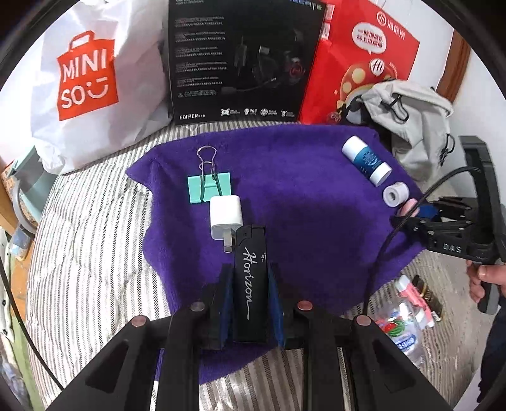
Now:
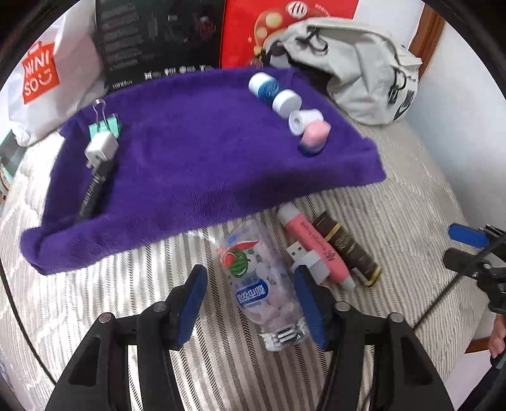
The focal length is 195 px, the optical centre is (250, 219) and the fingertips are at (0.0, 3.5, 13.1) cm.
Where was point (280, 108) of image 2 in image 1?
[378, 181]
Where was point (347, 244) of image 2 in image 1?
[430, 296]
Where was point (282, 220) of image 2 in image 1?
[400, 289]
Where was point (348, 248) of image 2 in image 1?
[430, 299]
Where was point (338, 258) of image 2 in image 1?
[427, 308]
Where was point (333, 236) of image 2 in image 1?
[424, 293]
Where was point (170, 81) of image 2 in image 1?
[273, 133]
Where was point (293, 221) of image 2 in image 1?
[407, 288]
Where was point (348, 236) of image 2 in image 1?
[430, 290]
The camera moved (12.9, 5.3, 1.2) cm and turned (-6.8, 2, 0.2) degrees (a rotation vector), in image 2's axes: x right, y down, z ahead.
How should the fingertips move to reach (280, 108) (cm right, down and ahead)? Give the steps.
Same point in image 1: (378, 181)
Lens distortion: too large to triangulate
Depth ~ 20.1 cm
Right of the camera ~ 3.5 cm
Down from the camera ~ -13.1 cm
Offset = (right, down, depth) - fingertips = (3.5, -13.1, 20.1) - (0.0, 3.5, 13.1) = (3.5, -16.6, 7.0) cm
If I closed now, would that point be between the fingertips? no
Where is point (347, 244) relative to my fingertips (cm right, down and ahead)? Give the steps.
Same point in image 1: (430, 296)
Lens distortion: too large to triangulate
Depth ~ 14.7 cm
Right of the camera ~ 8.1 cm
Down from the camera ~ 2.1 cm
Offset = (right, down, depth) - fingertips = (8.1, 2.1, 14.7) - (0.0, 3.5, 13.1) = (8.1, -1.4, 1.6) cm
If I closed now, would that point be between the fingertips? no
